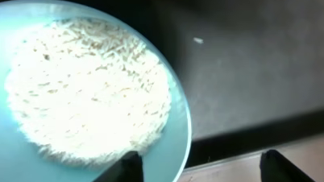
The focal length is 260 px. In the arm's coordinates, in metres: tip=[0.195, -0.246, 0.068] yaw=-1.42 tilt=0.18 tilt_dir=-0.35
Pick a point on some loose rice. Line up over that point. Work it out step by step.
Loose rice: at (85, 91)
Where the gripper would land: (190, 119)
Gap right in the image ~ -0.061 m
Gap up in the image ~ 0.003 m
Image right, in the arm's axes = (cos(yaw), sin(yaw)) = (cos(-1.42), sin(-1.42)) = (0.150, -0.989)
Image up, in the arm's axes = (-sin(yaw), cos(yaw)) = (0.989, 0.150)
Move = gap right * image right + gap up * image up = -0.061 * (0.150, -0.989) + 0.003 * (0.989, 0.150) = (-0.006, 0.061) m
New position = tip + move = (0.195, -0.246) + (-0.006, 0.061) = (0.189, -0.185) m
Length of the move = sqrt((-0.006)**2 + 0.061**2) = 0.061 m
Lined up before the move (within 0.02 m)? 0.061 >= 0.02, so no
